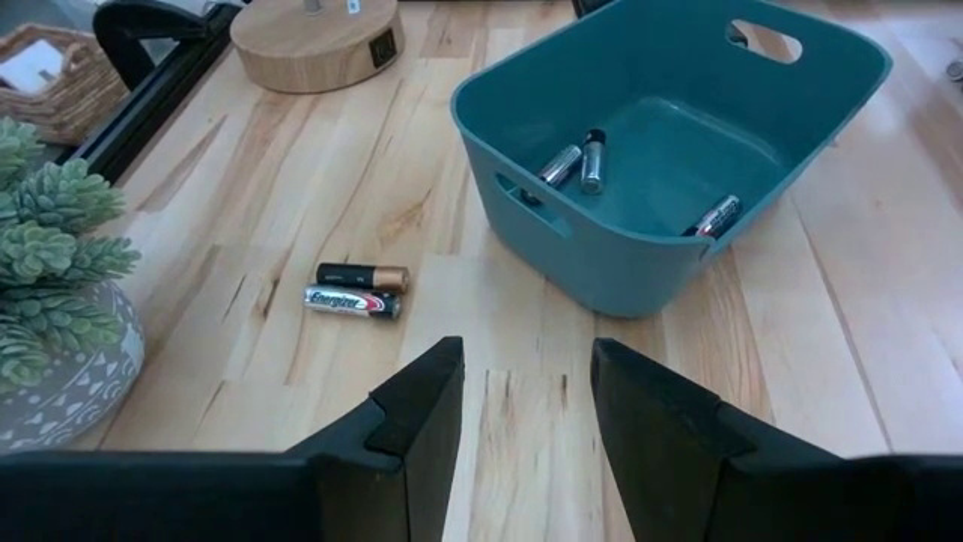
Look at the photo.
Question: If a scanner bar swept this photo starting at its right side, which would it pass over later, the silver battery near column 593, row 151 or the Duracell battery near column 369, row 277?
1: the Duracell battery
2: the silver battery
Answer: 1

Question: Which is safer from a crop that removes the bottom part of the photo, the silver battery near column 593, row 151 or the silver-and-black cylindrical battery near column 325, row 298?
1: the silver-and-black cylindrical battery
2: the silver battery
Answer: 2

Question: Quick one, camera's view: which side of the silver-and-black cylindrical battery near column 325, row 298 is farther from the gripper, right or left?
1: left
2: right
Answer: 1

Question: If the silver-and-black cylindrical battery near column 325, row 298 were turned to face toward the silver battery near column 593, row 151, which way would it face in the image, left or right?
1: left
2: right
Answer: 2

Question: Which of the silver battery near column 593, row 151 or the Duracell battery near column 369, row 277 leaves more empty space between itself and the bottom of the image?
1: the Duracell battery
2: the silver battery
Answer: 2

Question: With pixel x growing to the right, is the black-and-copper battery near column 716, row 220's x-coordinate smaller or larger than the gripper's in the camera image?
1: smaller
2: larger
Answer: 2

